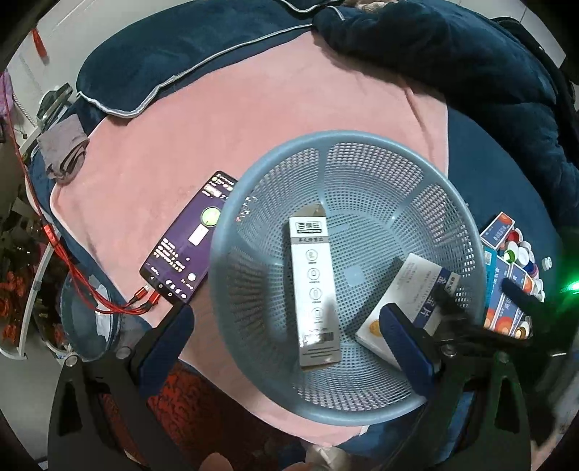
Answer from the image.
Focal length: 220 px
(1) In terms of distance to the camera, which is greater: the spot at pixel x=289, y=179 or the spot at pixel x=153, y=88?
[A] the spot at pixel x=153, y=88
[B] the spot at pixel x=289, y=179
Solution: A
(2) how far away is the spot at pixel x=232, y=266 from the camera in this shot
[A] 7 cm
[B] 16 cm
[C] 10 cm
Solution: B
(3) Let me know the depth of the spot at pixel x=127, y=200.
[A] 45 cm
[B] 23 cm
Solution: B
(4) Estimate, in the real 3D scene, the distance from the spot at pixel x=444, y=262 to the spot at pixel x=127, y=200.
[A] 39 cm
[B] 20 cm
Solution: A
